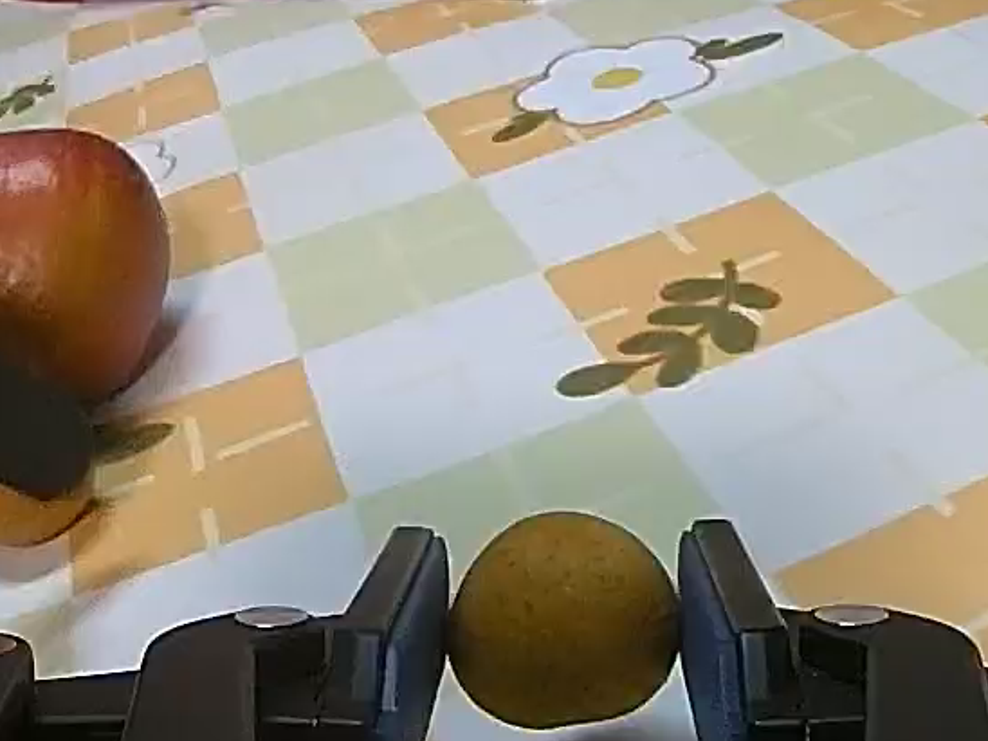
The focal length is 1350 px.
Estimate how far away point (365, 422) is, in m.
0.263
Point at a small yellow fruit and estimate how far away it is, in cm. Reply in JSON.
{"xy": [558, 630], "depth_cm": 13.6}
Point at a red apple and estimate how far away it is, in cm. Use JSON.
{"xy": [38, 246], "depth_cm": 26.7}
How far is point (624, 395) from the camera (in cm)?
25.2
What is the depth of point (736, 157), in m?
0.327
